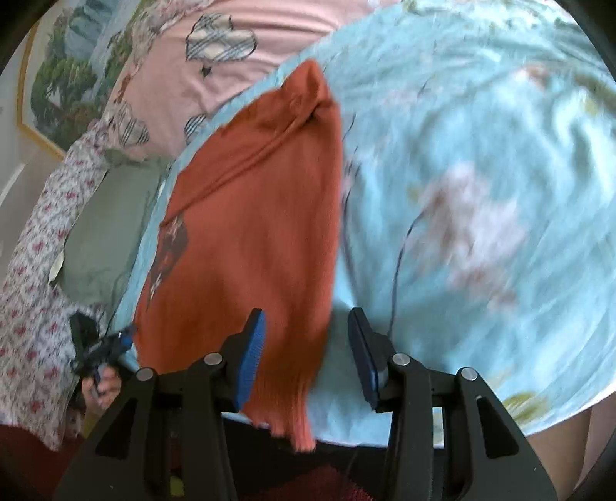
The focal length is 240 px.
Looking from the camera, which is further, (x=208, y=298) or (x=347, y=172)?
(x=208, y=298)

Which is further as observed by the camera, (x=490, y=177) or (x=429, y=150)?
(x=429, y=150)

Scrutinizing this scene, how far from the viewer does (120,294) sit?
573mm

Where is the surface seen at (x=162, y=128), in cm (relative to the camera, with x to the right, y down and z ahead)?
(-49.3, -43.5, 62.5)

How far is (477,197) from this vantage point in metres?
0.095

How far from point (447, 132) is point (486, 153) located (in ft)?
0.111

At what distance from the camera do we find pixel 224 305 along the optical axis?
19.8 cm

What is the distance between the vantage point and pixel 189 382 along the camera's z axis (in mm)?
63

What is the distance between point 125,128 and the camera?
607mm

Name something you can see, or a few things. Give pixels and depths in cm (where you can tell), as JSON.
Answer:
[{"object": "grey-green pillow", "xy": [103, 231], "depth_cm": 55.6}, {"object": "framed landscape painting", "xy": [65, 84]}, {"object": "floral sheet", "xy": [30, 270]}, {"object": "sweater", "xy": [250, 212], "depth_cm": 25.0}]

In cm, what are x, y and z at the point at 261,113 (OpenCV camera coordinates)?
(-8.9, -28.5, 41.3)

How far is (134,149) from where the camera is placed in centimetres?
69.4

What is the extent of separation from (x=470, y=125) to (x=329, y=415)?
19.7cm

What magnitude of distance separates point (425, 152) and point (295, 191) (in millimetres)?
112

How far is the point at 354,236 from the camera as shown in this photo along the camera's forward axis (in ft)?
0.465

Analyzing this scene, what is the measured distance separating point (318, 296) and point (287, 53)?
619mm

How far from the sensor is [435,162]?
120 millimetres

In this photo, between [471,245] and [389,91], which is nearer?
[471,245]
